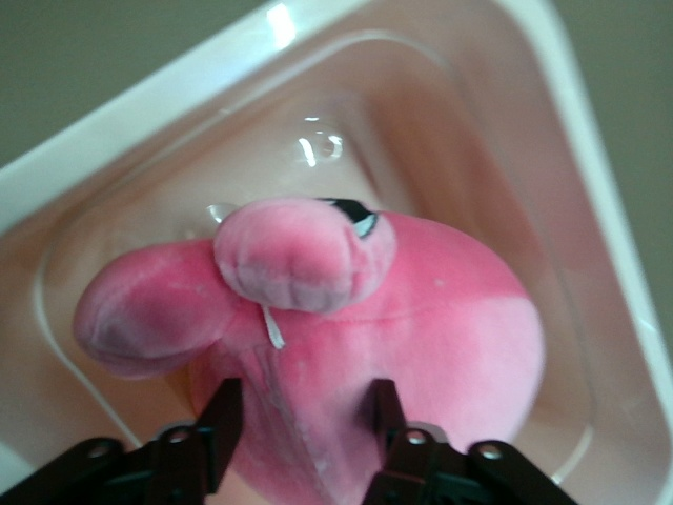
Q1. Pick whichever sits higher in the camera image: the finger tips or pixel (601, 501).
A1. In the camera image, the finger tips appear higher than pixel (601, 501).

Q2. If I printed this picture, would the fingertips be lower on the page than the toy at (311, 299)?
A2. Yes.

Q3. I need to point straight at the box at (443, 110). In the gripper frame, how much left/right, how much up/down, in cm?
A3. You'd move 6.7 cm right and 12.9 cm up.

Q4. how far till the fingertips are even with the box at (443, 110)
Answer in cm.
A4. Roughly 6.9 cm.

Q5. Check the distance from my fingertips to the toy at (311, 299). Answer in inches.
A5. About 2.0 in straight-line.

